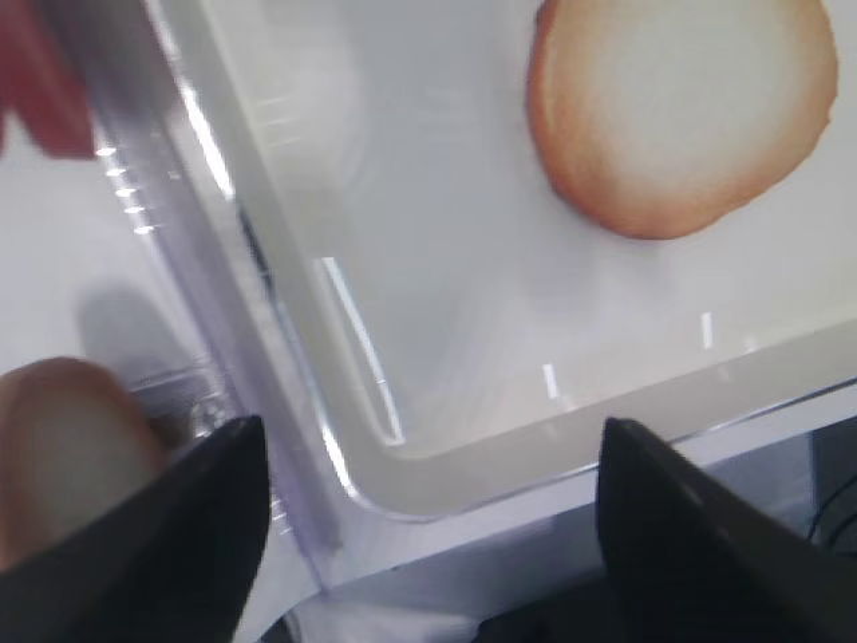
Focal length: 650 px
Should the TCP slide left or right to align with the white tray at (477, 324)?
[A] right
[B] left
[A]

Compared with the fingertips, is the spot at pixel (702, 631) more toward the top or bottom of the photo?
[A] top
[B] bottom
[B]

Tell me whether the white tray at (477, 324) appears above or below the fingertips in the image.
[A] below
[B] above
[B]

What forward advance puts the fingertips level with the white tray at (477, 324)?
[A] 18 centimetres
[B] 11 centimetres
[B]

